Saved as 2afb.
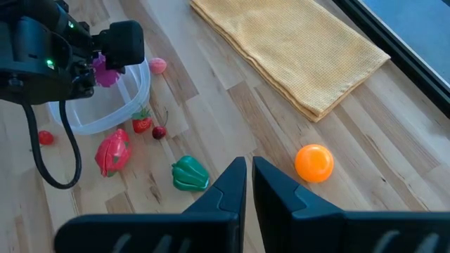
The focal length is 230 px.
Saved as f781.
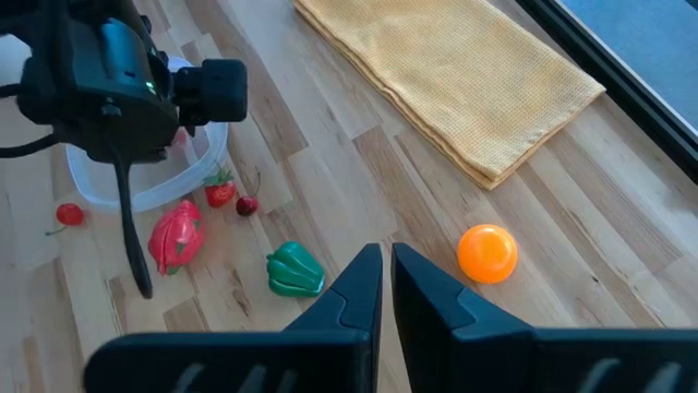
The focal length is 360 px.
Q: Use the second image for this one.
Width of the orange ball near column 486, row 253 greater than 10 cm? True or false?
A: false
